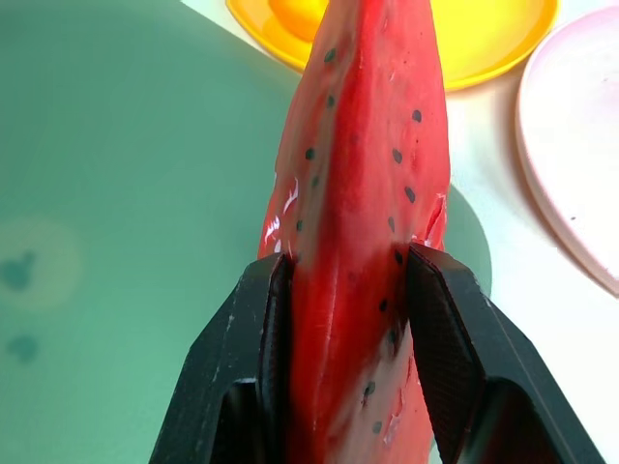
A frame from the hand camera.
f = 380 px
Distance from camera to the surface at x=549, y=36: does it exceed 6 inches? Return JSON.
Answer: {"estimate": true}
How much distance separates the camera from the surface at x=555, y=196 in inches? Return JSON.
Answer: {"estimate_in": 7.1}
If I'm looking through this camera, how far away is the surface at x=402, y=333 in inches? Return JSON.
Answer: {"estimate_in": 3.5}
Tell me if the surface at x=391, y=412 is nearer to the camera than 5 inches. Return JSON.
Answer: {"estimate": true}
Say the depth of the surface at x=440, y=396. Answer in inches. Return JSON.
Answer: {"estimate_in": 2.8}
